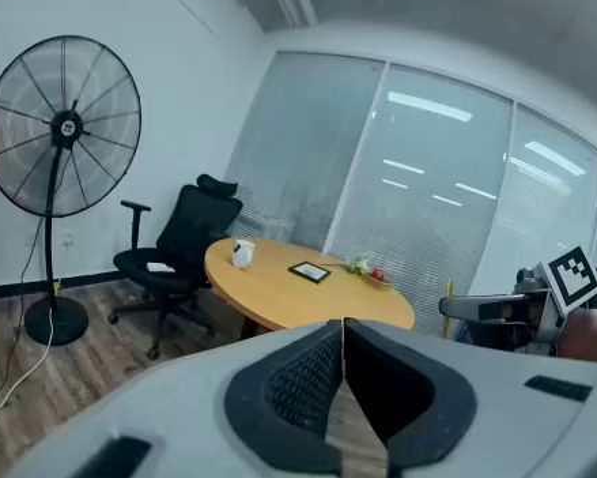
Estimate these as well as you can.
The picture puts pixel <288, 184> at a depth of 154 cm.
The picture puts pixel <475, 61> at a depth of 90 cm.
The picture puts pixel <388, 45> at a depth of 115 cm.
The picture puts pixel <456, 42> at a depth of 93 cm.
The picture puts pixel <181, 138> at a depth of 140 cm.
The picture puts pixel <494, 324> at a depth of 17 cm.
